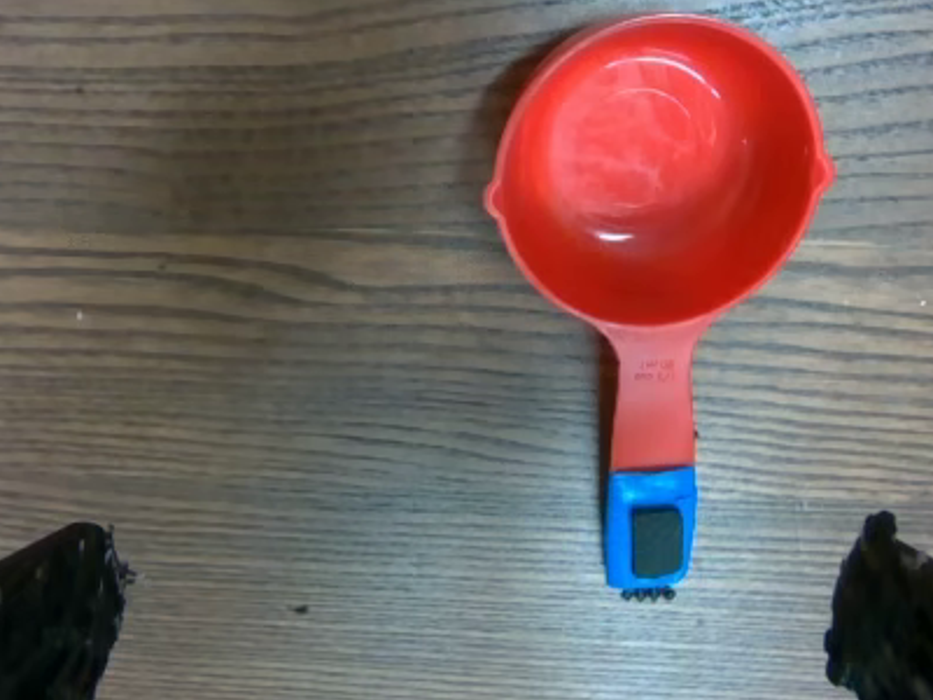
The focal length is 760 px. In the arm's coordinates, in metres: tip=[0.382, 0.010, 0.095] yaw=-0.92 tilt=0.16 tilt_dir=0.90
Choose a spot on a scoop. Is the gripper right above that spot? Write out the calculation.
Scoop: at (665, 169)
Where the gripper would land: (503, 315)
Offset right in the picture ≈ 0.037 m
Offset up in the picture ≈ 0.039 m
Picture right, in the arm's axes = (cos(yaw), sin(yaw)) = (cos(-0.92), sin(-0.92)) = (0.606, -0.796)
Picture up, in the arm's axes = (-sin(yaw), cos(yaw)) = (0.796, 0.606)
Move = offset right × picture right + offset up × picture up = 0.037 × (0.606, -0.796) + 0.039 × (0.796, 0.606) = (0.053, -0.006) m
New position = tip + move = (0.382, 0.010) + (0.053, -0.006) = (0.435, 0.004) m
Length of the move = √(0.053² + (-0.006)²) = 0.053 m
Lined up (within 0.02 m)? 0.053 ≥ 0.02, so no
